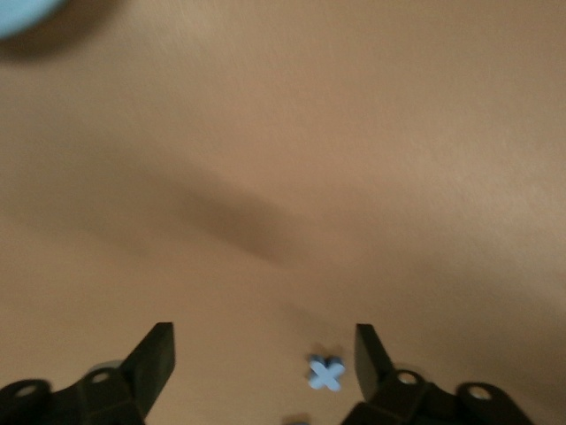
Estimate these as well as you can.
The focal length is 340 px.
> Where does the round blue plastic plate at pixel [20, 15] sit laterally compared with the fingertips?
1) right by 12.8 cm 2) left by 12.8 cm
2
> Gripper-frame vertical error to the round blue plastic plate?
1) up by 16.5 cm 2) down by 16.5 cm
1
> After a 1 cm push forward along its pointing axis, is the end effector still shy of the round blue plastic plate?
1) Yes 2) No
1
